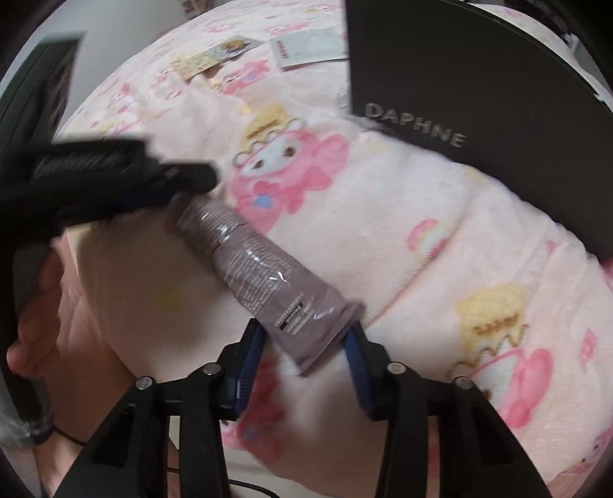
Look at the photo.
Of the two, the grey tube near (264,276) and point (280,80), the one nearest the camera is the grey tube near (264,276).
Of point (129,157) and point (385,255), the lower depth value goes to point (129,157).
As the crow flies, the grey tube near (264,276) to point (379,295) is 5 cm.
